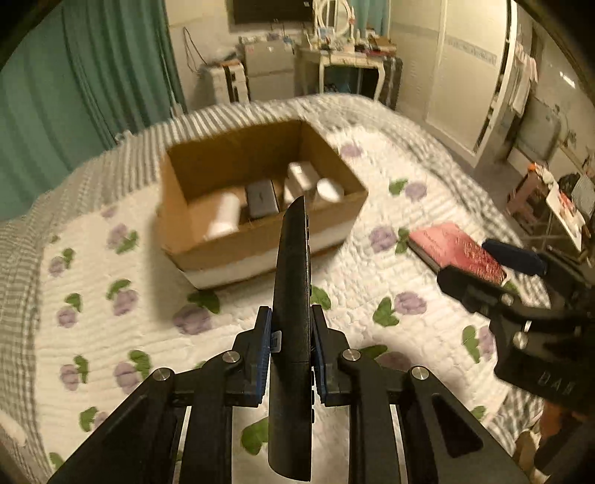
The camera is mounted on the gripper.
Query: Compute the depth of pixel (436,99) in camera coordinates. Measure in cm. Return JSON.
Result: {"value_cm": 151.9}
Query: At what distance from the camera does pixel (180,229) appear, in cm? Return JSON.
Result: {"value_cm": 26.0}
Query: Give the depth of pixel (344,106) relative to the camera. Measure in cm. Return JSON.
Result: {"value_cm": 52.0}
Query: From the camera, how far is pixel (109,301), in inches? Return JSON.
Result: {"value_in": 10.2}
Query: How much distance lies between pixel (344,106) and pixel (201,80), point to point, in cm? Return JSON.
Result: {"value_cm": 181.0}
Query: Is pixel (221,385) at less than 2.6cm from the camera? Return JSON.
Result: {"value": false}
